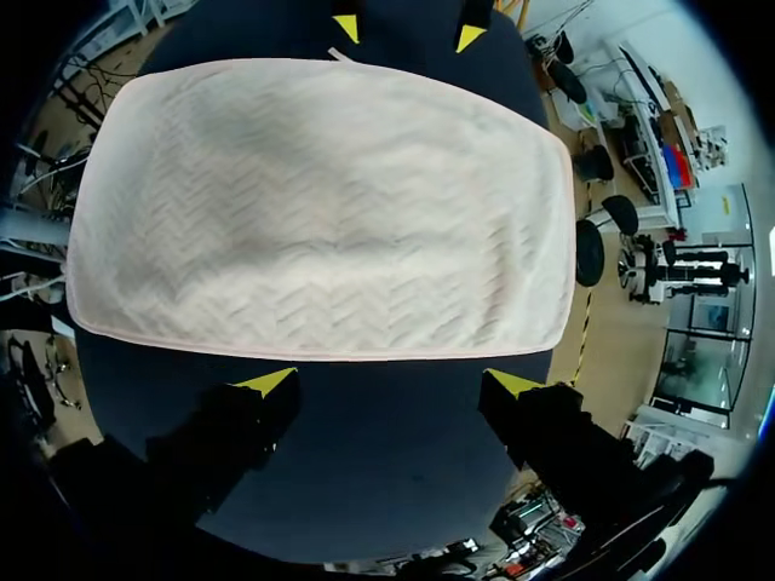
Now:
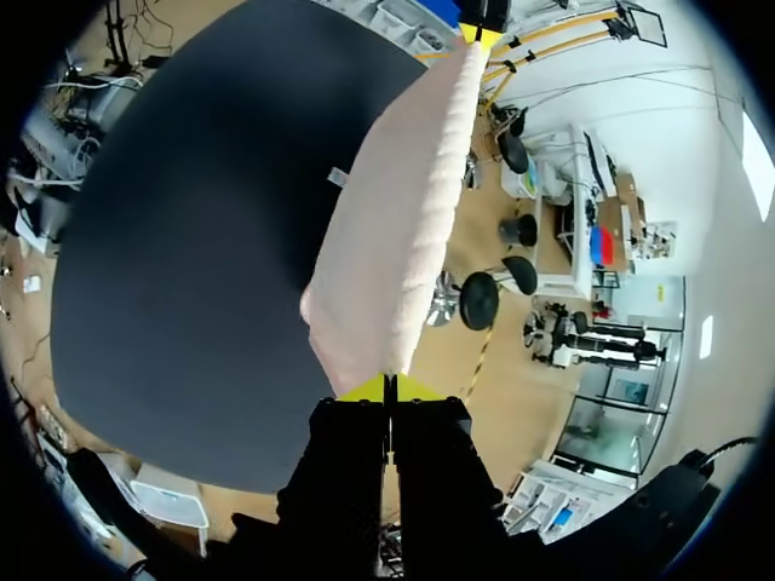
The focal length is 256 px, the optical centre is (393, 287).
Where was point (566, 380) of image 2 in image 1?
[658, 315]
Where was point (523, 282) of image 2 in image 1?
[624, 223]
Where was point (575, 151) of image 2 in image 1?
[620, 69]
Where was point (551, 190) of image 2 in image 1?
[606, 115]
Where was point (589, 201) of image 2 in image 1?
[651, 119]
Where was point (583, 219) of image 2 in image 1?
[654, 140]
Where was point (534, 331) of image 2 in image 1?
[628, 269]
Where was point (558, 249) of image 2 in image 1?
[628, 176]
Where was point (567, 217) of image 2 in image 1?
[628, 140]
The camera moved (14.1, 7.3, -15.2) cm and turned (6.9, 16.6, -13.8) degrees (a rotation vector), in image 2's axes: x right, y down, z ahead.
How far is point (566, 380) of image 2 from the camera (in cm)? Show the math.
In image 1: (658, 315)
Lens distortion: too large to triangulate
Depth by eye ~ 311.1 cm
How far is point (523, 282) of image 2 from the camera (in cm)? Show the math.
In image 1: (624, 223)
Lens distortion: too large to triangulate
Depth by eye ~ 121.9 cm
